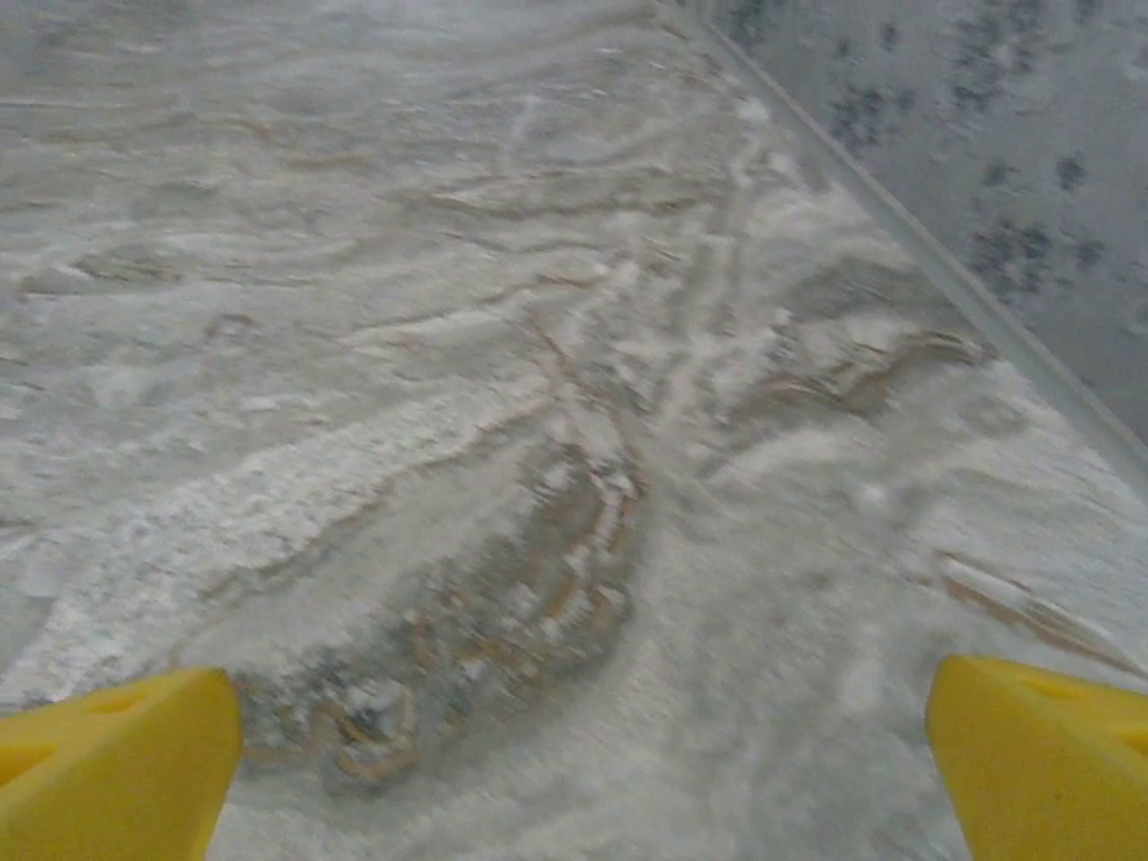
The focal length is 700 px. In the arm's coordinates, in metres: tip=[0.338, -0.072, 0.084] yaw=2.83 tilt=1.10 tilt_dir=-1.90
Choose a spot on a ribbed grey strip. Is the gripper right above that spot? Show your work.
Ribbed grey strip: pixel (1102, 434)
Spot straight below the gripper: (579, 797)
Offset right in the image ≈ 0.157 m
Offset up in the image ≈ 0.095 m
Image right, in the arm's axes = (cos(yaw), sin(yaw)) = (cos(2.83), sin(2.83)) = (-0.952, 0.307)
Image up, in the arm's axes = (-sin(yaw), cos(yaw)) = (-0.307, -0.952)
Move = offset right × image right + offset up × image up = 0.157 × (-0.952, 0.307) + 0.095 × (-0.307, -0.952) = (-0.179, -0.042) m
Goal = tip + move = (0.338, -0.072) + (-0.179, -0.042) = (0.159, -0.114) m
Distance to move = √((-0.179)² + (-0.042)²) = 0.184 m
Lined up (within 0.02 m)? 0.184 ≥ 0.02, so no
